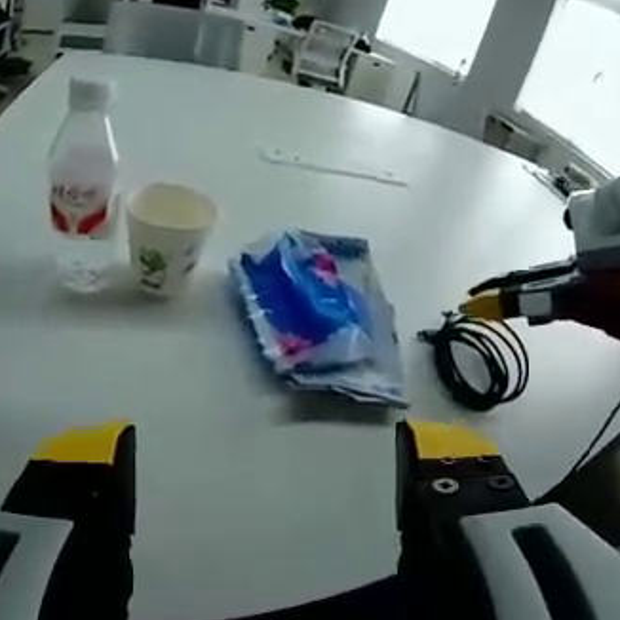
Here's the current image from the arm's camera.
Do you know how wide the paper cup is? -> 6.1 centimeters
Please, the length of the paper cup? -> 8.9 centimeters
